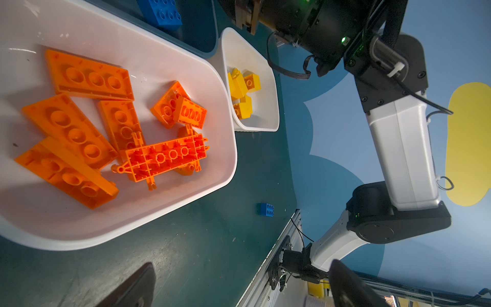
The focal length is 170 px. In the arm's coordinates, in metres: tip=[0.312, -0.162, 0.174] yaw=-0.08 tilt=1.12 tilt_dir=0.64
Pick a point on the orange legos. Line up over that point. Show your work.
Orange legos: pixel (79, 127)
Where the gripper would land: (107, 236)
Gap right in the image ~ -0.037 m
Gap up in the image ~ 0.098 m
Image right, in the arm's axes = (cos(yaw), sin(yaw)) = (cos(-0.08), sin(-0.08)) = (0.997, -0.080)
Image up, in the arm's axes = (-sin(yaw), cos(yaw)) = (0.080, 0.997)
Move = gap right * image right + gap up * image up = -0.037 * (0.997, -0.080) + 0.098 * (0.080, 0.997) = (-0.029, 0.101) m
Target = tip + move = (0.312, -0.162) + (-0.029, 0.101) = (0.283, -0.061) m
Distance to move = sqrt((-0.029)**2 + 0.101**2) = 0.105 m
Lined up already (within 0.02 m)? 0.105 >= 0.02, so no
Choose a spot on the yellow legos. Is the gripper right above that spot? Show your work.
Yellow legos: pixel (243, 90)
Where the gripper would land: (107, 236)
Gap right in the image ~ 0.206 m
Gap up in the image ~ 0.253 m
Image right, in the arm's axes = (cos(yaw), sin(yaw)) = (cos(-0.08), sin(-0.08)) = (0.997, -0.080)
Image up, in the arm's axes = (-sin(yaw), cos(yaw)) = (0.080, 0.997)
Move = gap right * image right + gap up * image up = 0.206 * (0.997, -0.080) + 0.253 * (0.080, 0.997) = (0.226, 0.236) m
Target = tip + move = (0.312, -0.162) + (0.226, 0.236) = (0.538, 0.074) m
Distance to move = sqrt(0.226**2 + 0.236**2) = 0.327 m
Lined up (within 0.02 m)? 0.327 >= 0.02, so no
